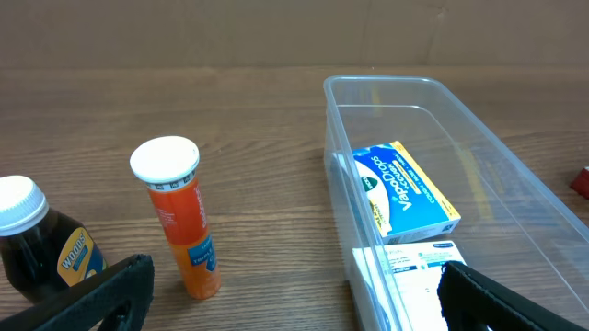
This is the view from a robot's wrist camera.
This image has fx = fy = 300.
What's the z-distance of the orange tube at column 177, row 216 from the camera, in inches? 6.6
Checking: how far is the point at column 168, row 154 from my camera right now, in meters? 0.157
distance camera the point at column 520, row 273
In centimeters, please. 26.7
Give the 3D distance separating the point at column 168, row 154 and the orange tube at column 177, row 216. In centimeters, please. 3.6
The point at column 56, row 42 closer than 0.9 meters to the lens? yes
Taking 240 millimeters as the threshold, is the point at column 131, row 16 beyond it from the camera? yes
